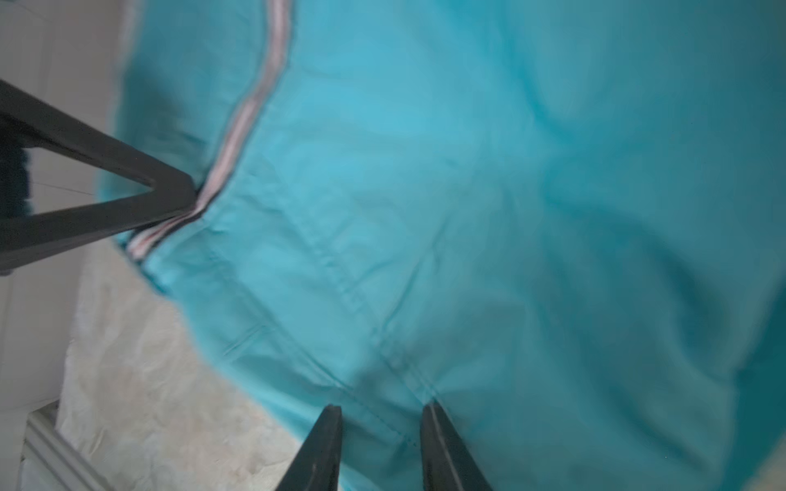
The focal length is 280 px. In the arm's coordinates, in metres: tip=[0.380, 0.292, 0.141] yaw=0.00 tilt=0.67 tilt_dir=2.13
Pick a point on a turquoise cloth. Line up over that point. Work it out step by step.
Turquoise cloth: at (468, 212)
Going straight down, the gripper lands at: (405, 388)
Error right in the picture ≈ 0.026 m
Error up in the picture ≈ 0.066 m
Picture right, in the arm's axes = (cos(yaw), sin(yaw)) = (cos(0.00), sin(0.00)) = (1.000, 0.000)
Picture up, in the arm's axes = (-sin(yaw), cos(yaw)) = (0.000, 1.000)
Move = error right × picture right + error up × picture up = 0.026 × (1.000, 0.000) + 0.066 × (0.000, 1.000) = (0.026, 0.066) m
Goal = tip + move = (0.380, 0.292) + (0.026, 0.066) = (0.406, 0.358) m
Length of the move = √(0.026² + 0.066²) = 0.071 m
Lined up before the move (within 0.02 m)? 0.071 ≥ 0.02, so no
